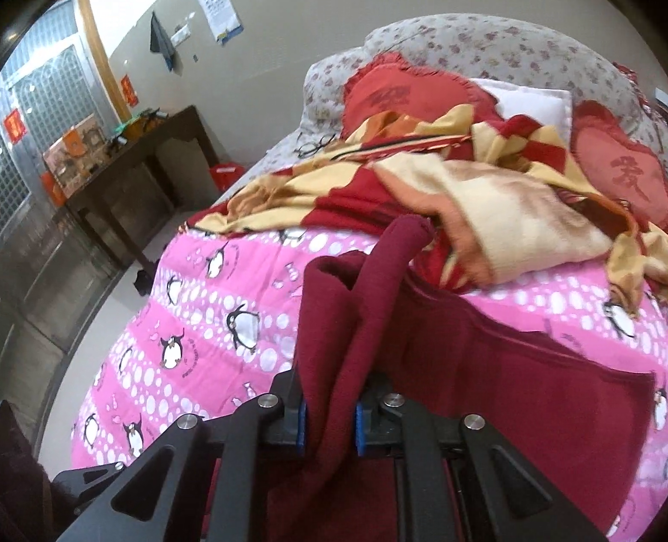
The spot at pixel (282, 288) to the spot at pixel (469, 419), how far? (Unit: centimeters)
Answer:
Around 22.5 cm.
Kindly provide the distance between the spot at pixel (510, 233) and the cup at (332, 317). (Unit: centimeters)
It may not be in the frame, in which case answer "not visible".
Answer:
not visible
Find a quilt and give the pixel. It may not be in the frame, in which case answer "not visible".
Answer:
(203, 316)
